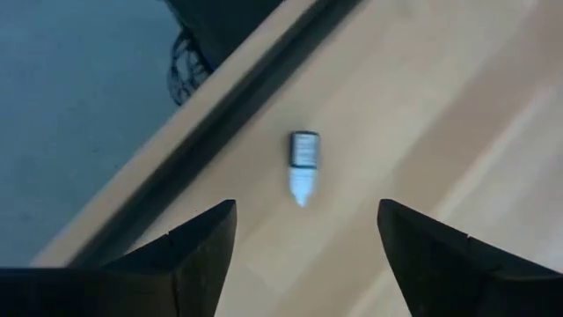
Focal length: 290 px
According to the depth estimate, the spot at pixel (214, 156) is 19 cm from the camera.
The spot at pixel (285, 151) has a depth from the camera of 20 cm.
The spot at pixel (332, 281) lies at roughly 20 cm from the camera.
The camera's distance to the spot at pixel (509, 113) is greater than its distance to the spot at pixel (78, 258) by 5 cm.
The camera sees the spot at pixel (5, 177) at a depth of 85 cm.
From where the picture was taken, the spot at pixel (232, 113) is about 18 cm away.
